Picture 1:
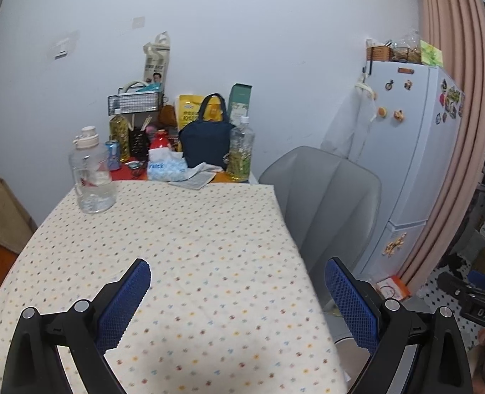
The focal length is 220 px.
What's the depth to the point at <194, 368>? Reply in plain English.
The depth is 232 mm.
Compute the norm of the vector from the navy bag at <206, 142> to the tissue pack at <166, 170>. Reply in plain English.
Close to 194 mm.
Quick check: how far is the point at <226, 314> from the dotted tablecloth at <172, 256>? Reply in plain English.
About 172 mm, straight-line.
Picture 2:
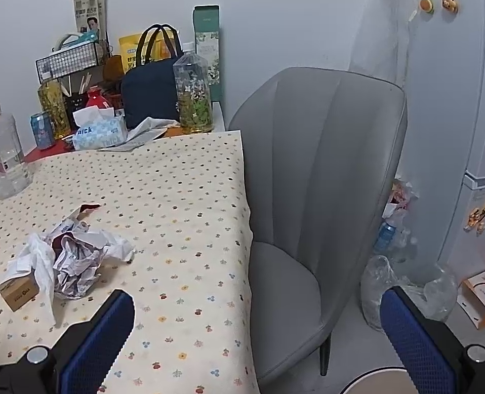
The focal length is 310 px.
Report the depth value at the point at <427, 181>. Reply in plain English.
1033 mm or so.
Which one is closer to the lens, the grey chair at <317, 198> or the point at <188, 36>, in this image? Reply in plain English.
The grey chair at <317, 198> is nearer.
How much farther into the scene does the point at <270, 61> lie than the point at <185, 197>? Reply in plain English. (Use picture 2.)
Roughly 601 mm.
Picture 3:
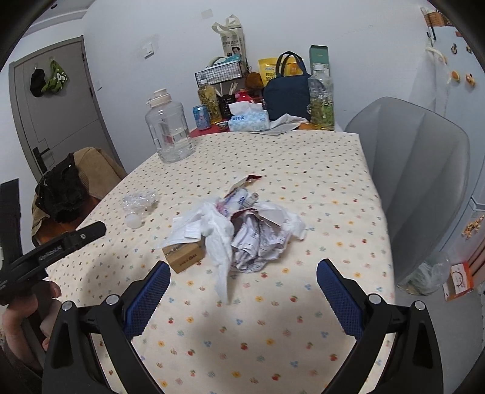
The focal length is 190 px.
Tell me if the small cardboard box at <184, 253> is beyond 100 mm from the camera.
Yes
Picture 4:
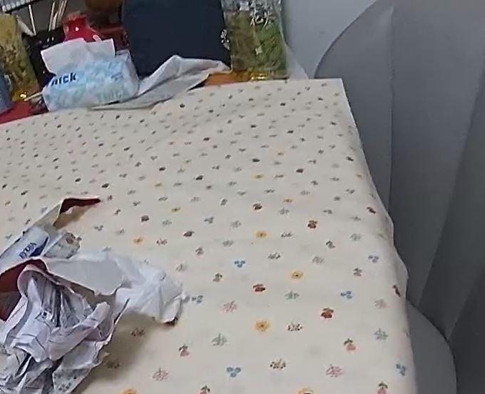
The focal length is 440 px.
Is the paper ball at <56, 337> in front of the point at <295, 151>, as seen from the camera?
Yes
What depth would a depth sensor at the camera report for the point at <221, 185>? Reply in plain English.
Estimated at 377 mm.
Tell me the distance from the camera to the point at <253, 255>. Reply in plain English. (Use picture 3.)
Estimated at 188 mm.
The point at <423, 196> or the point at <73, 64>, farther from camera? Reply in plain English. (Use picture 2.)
I'd go with the point at <423, 196>.
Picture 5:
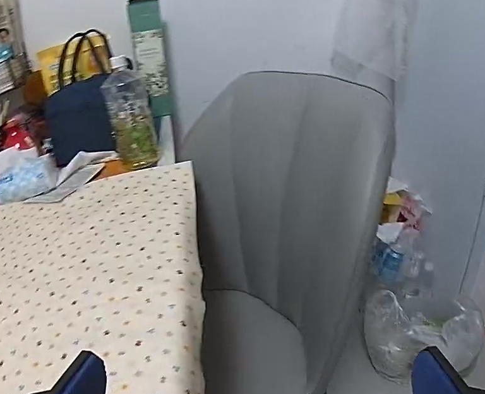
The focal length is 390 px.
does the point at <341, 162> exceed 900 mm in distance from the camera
No
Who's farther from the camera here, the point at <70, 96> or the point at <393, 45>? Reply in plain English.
Farther: the point at <393, 45>
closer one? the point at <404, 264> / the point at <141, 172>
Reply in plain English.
Looks like the point at <141, 172>.
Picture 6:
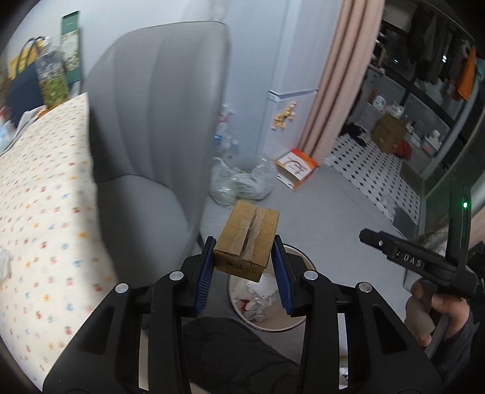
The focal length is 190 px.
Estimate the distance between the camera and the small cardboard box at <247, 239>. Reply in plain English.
Maybe 110 mm.
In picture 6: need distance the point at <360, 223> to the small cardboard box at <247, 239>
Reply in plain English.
My estimate is 1277 mm.
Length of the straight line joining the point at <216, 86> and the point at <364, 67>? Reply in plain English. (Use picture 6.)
My estimate is 995 mm.
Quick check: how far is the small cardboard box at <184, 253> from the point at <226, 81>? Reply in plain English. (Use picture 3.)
It comes to 889 mm.
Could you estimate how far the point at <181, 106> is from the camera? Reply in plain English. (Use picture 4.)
That's 569 mm.
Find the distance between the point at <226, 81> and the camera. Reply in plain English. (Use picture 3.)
Looks like 779 mm.
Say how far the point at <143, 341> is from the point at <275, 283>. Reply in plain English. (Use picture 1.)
Best guess: 263 mm.
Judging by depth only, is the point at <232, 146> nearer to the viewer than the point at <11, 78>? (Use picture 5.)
Yes
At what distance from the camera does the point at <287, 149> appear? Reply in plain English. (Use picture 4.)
It's 428 mm away.
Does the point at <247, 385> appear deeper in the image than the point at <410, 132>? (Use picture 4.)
No
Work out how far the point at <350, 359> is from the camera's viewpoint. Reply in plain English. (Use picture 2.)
Roughly 922 mm.
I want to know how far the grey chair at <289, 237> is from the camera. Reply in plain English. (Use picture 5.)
It's roughly 701 mm from the lens.
